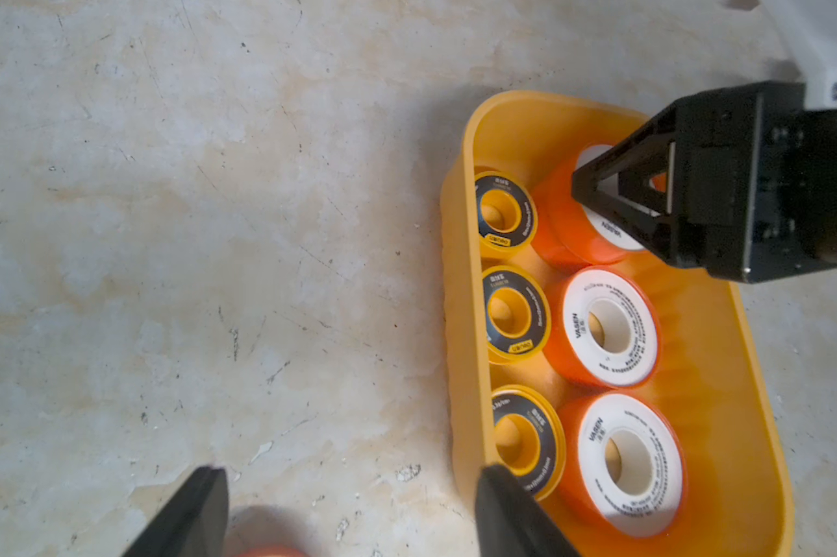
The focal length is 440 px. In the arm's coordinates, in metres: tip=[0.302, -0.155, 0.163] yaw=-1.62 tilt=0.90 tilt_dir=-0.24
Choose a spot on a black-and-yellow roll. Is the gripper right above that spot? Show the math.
Black-and-yellow roll: pixel (502, 201)
Going straight down, the gripper lands at: (295, 457)
Gap right in the image ≈ 0.128 m
Gap up in the image ≈ 0.146 m
Image right, in the arm's axes = (cos(yaw), sin(yaw)) = (cos(-1.62), sin(-1.62)) = (-0.049, -0.999)
Image up, in the arm's axes = (-sin(yaw), cos(yaw)) = (0.999, -0.049)
Move = gap right · image right + gap up · image up = 0.128 · (-0.049, -0.999) + 0.146 · (0.999, -0.049) = (0.140, -0.135) m
Target = tip + move = (0.302, -0.155) + (0.140, -0.135) = (0.442, -0.290) m
Distance to move = √(0.140² + (-0.135)²) = 0.194 m
Lined up (within 0.02 m)? 0.194 ≥ 0.02, so no
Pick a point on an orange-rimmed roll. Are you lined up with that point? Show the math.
Orange-rimmed roll: pixel (602, 349)
Going straight down, the gripper lands at: (295, 457)
Gap right in the image ≈ 0.176 m
Gap up in the image ≈ 0.054 m
Image right, in the arm's axes = (cos(yaw), sin(yaw)) = (cos(-1.62), sin(-1.62)) = (-0.049, -0.999)
Image up, in the arm's axes = (-sin(yaw), cos(yaw)) = (0.999, -0.049)
Move = gap right · image right + gap up · image up = 0.176 · (-0.049, -0.999) + 0.054 · (0.999, -0.049) = (0.045, -0.178) m
Target = tip + move = (0.302, -0.155) + (0.045, -0.178) = (0.347, -0.333) m
Distance to move = √(0.045² + (-0.178)²) = 0.184 m
Lined up (within 0.02 m)? 0.184 ≥ 0.02, so no
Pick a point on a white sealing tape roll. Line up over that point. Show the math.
White sealing tape roll: pixel (636, 495)
Going straight down, the gripper lands at: (295, 457)
Gap right in the image ≈ 0.183 m
Gap up in the image ≈ -0.018 m
Image right, in the arm's axes = (cos(yaw), sin(yaw)) = (cos(-1.62), sin(-1.62)) = (-0.049, -0.999)
Image up, in the arm's axes = (-sin(yaw), cos(yaw)) = (0.999, -0.049)
Move = gap right · image right + gap up · image up = 0.183 · (-0.049, -0.999) + (-0.018) · (0.999, -0.049) = (-0.027, -0.182) m
Target = tip + move = (0.302, -0.155) + (-0.027, -0.182) = (0.275, -0.337) m
Distance to move = √((-0.027)² + (-0.182)²) = 0.184 m
Lined up to begin with (within 0.02 m)? 0.184 ≥ 0.02, so no
